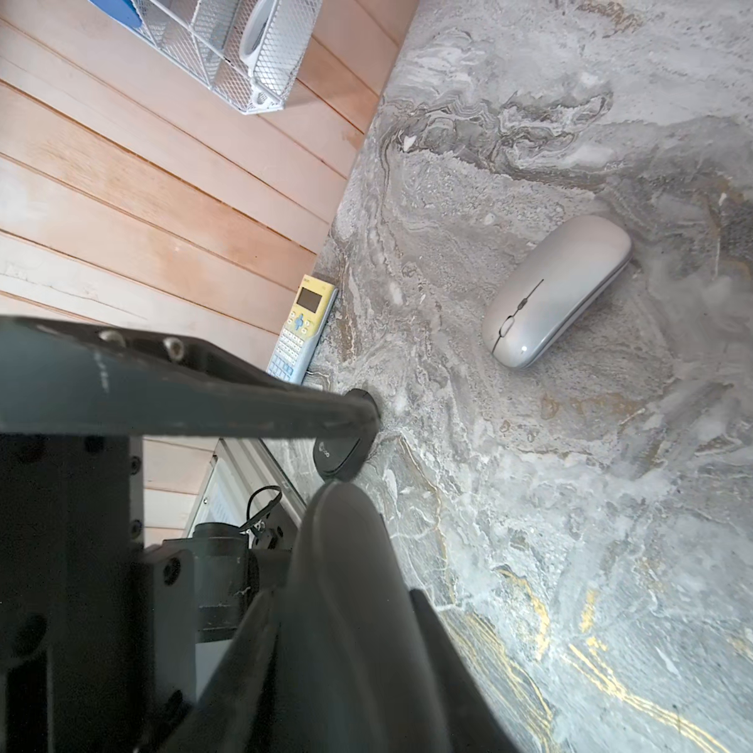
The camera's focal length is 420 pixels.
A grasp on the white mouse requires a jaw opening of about 0.055m.
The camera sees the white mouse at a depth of 0.279m.
